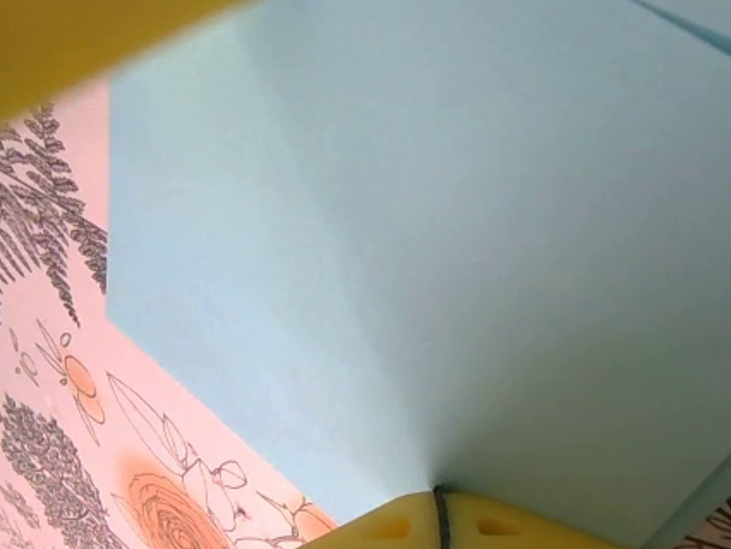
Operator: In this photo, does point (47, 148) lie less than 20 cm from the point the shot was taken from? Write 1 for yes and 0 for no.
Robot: 1
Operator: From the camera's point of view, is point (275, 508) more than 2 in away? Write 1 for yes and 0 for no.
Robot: 1
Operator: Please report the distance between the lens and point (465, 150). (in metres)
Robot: 0.067 m.
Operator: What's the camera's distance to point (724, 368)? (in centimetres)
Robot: 5.8 cm.
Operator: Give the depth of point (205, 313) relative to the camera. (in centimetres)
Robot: 11.1 cm.
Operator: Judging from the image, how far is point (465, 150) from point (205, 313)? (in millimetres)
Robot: 59 mm.
